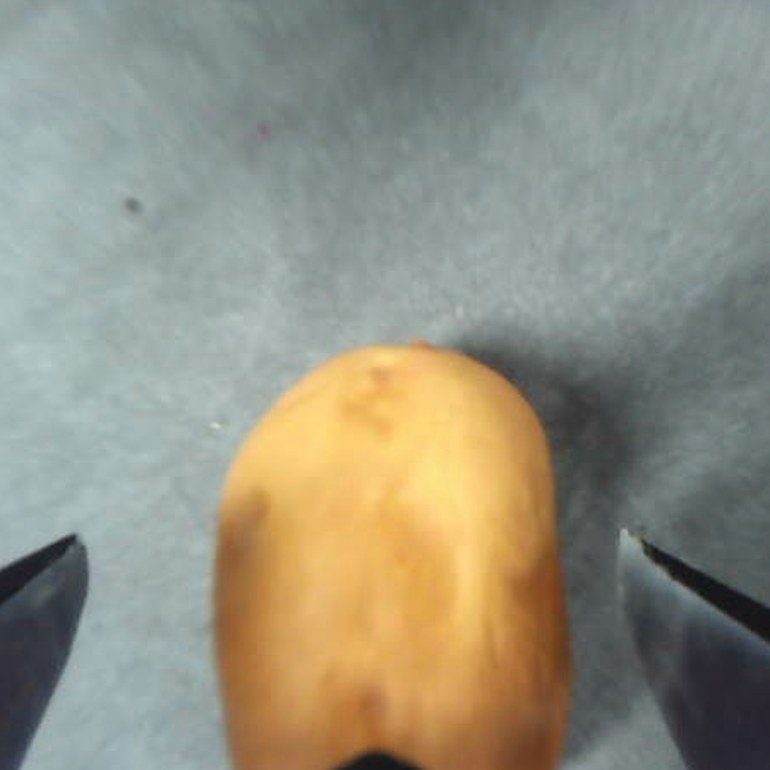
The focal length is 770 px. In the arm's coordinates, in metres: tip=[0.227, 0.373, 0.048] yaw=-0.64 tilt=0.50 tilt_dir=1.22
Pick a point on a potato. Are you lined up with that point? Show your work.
Potato: at (393, 618)
Spot straight below the gripper: (366, 555)
Offset right in the picture ≈ 0.008 m
Offset up in the picture ≈ -0.007 m
Picture right, in the arm's axes = (cos(yaw), sin(yaw)) = (cos(-0.64), sin(-0.64)) = (0.802, -0.597)
Picture up, in the arm's axes = (-sin(yaw), cos(yaw)) = (0.597, 0.802)
Move = offset right × picture right + offset up × picture up = 0.008 × (0.802, -0.597) + (-0.007) × (0.597, 0.802) = (0.002, -0.010) m
Target = tip + move = (0.227, 0.373) + (0.002, -0.010) = (0.229, 0.363) m
Length of the move = √(0.002² + (-0.010)²) = 0.010 m
Lined up (within 0.02 m)? 0.010 < 0.02, so yes
